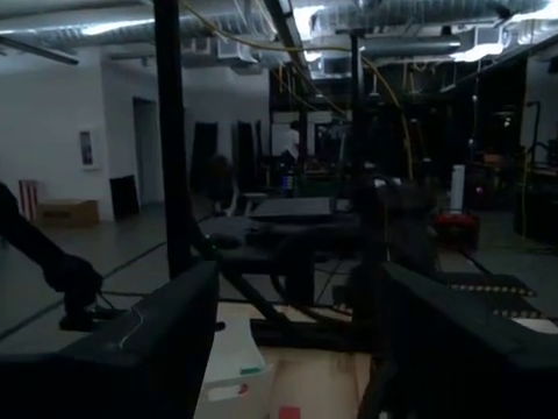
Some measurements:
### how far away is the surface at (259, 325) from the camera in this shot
It's about 0.77 m away.

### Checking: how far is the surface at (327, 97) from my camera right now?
Somewhere near 5.20 m.

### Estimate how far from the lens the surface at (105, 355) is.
Roughly 0.06 m.

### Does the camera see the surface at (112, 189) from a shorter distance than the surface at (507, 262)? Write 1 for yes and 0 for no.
0

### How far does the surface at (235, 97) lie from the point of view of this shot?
It's 5.17 m away.

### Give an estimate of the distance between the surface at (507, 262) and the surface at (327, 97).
Just about 2.96 m.

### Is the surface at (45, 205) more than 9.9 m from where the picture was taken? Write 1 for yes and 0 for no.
0

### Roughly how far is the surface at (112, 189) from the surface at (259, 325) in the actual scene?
That's roughly 5.26 m.

